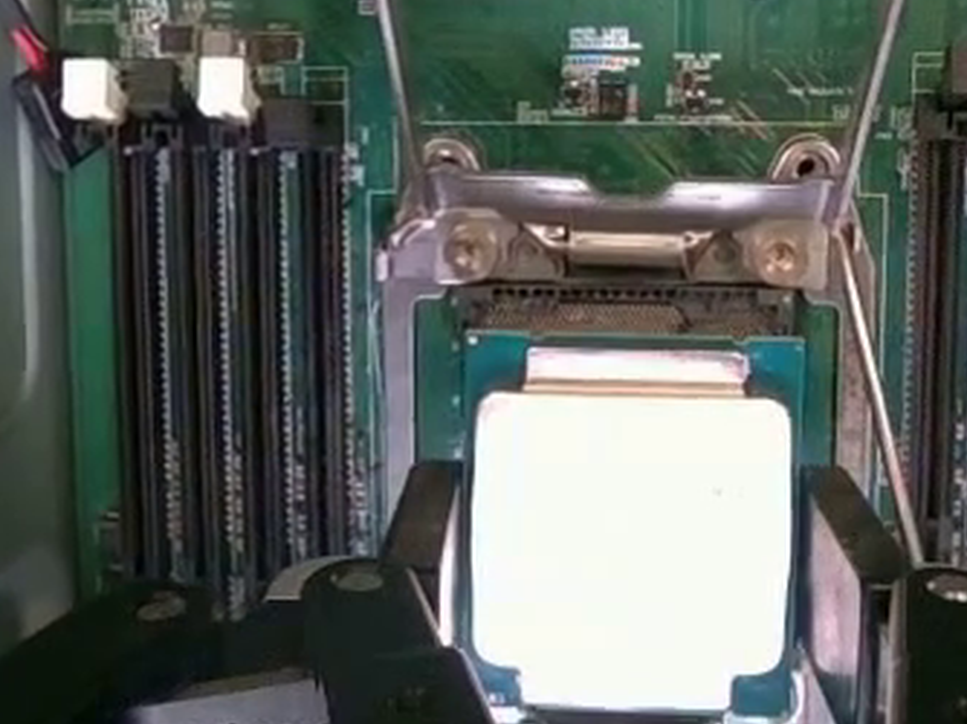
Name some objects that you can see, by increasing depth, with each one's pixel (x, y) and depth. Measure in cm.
- black RAM slot: [936, 181]; 17.1 cm
- black RAM slot: [151, 192]; 18.1 cm
- black RAM slot: [212, 256]; 18.1 cm
- black RAM slot: [322, 348]; 18.3 cm
- black RAM slot: [296, 392]; 18.4 cm
- black RAM slot: [264, 450]; 18.5 cm

